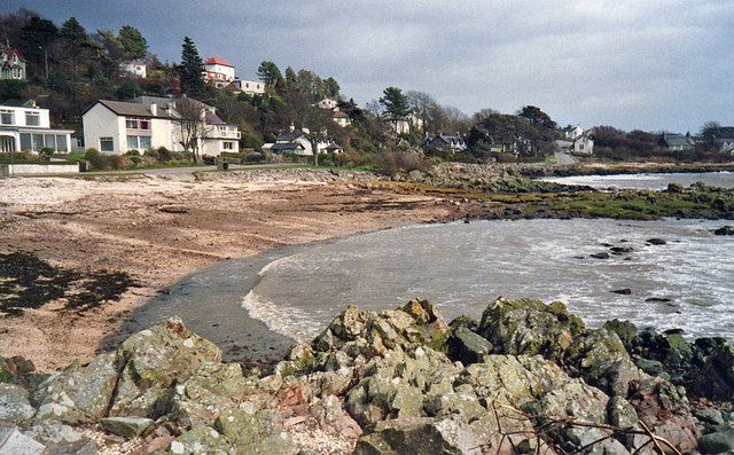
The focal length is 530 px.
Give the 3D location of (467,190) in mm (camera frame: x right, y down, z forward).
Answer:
(9825, -3593, 51812)

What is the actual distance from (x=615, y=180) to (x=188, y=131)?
58923 mm

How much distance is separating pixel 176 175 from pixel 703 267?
3636cm

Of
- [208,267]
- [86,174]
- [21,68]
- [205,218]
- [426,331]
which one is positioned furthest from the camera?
[21,68]

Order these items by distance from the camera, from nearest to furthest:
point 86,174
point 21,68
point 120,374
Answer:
1. point 120,374
2. point 86,174
3. point 21,68

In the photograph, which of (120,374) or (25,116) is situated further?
(25,116)

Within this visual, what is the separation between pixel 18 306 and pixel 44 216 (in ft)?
41.8

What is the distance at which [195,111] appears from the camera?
60.8 meters

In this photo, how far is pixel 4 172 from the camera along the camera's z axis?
35281mm

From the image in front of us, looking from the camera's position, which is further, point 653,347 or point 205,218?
point 205,218

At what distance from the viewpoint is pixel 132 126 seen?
57312 millimetres

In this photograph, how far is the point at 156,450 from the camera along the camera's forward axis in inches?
217

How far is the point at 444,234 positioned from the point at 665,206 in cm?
2158

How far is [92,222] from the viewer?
2392cm

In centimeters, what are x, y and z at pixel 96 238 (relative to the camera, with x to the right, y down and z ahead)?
(-1086, 46, 2128)

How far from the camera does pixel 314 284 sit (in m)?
17.0

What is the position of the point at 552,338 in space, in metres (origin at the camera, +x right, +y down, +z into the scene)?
(3.58, 2.15, 10.23)

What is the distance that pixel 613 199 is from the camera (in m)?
44.2

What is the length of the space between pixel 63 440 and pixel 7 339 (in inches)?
266

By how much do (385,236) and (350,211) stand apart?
25.7 ft

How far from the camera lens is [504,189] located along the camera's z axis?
53906 millimetres

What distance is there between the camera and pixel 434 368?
335 inches
